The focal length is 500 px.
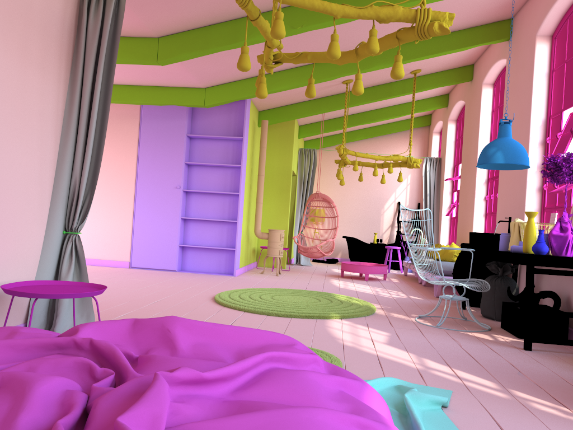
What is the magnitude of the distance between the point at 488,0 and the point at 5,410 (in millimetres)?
6899

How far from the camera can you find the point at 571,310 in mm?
4871

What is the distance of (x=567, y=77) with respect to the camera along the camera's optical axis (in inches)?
228

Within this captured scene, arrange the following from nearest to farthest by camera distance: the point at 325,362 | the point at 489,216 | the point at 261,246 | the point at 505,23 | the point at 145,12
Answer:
the point at 325,362, the point at 145,12, the point at 505,23, the point at 489,216, the point at 261,246

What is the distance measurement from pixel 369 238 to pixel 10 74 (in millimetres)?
11169

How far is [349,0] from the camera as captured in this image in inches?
212

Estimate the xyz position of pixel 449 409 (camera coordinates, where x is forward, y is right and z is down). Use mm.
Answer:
(2671, 878, 1013)

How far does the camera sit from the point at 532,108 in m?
6.26

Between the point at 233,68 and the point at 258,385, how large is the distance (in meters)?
6.03

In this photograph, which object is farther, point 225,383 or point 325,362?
point 325,362

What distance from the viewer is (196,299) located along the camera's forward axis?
5691 mm

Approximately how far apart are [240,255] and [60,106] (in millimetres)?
5191

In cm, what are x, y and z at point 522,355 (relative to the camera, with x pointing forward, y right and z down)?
(403, 192, 109)

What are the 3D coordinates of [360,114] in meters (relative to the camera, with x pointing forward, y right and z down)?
(11.38, 1.70, -2.44)

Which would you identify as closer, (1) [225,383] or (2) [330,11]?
(1) [225,383]

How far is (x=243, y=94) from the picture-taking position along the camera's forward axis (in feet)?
24.7

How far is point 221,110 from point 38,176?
5363mm

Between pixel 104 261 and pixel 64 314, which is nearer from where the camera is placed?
pixel 64 314

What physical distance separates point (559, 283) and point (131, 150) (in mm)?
6725

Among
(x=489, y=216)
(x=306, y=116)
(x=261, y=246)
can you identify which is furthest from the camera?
(x=261, y=246)

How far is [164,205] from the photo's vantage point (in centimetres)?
844

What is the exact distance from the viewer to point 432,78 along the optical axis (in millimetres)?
9255

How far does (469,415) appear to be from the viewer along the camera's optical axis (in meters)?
2.59
